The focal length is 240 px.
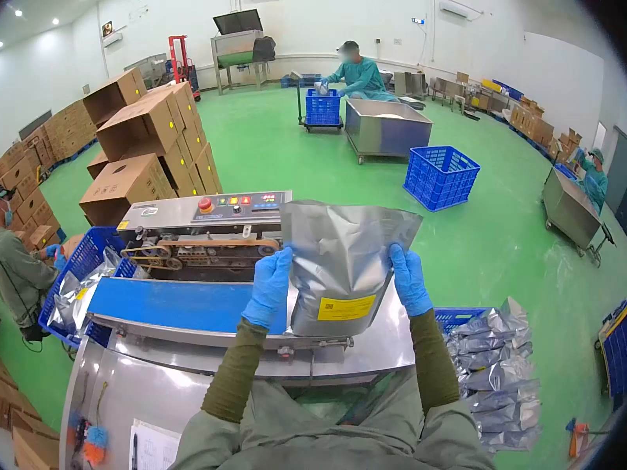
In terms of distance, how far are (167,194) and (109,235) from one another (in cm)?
40.0

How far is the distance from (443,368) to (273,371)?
428 mm

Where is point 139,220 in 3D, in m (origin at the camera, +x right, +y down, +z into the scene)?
(-0.522, -0.047, 0.588)

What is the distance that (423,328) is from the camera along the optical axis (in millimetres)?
381

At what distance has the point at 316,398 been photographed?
0.880 metres

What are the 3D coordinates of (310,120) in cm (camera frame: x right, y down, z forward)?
(-2.3, -164.7, 318.6)

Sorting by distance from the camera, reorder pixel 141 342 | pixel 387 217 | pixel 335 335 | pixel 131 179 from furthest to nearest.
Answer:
pixel 131 179 → pixel 141 342 → pixel 335 335 → pixel 387 217

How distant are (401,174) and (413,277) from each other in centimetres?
198.3

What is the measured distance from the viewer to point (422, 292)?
0.394 m

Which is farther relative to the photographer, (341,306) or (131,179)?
(131,179)

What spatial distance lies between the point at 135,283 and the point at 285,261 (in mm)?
516

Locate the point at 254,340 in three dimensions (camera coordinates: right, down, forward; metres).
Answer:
(-0.093, 0.169, 0.350)

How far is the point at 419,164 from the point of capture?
1.870 meters

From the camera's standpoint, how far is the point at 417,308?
0.395m

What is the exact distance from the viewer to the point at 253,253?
59.0 cm

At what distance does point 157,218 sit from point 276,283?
0.476 meters

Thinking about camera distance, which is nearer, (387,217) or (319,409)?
(387,217)

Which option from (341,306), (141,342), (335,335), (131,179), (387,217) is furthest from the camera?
(131,179)

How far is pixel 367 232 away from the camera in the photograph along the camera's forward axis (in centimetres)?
35.8

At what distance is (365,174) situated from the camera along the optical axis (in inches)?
97.07

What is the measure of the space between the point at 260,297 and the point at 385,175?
2.160 meters

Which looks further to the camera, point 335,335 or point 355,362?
point 355,362

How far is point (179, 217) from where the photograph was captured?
591 millimetres
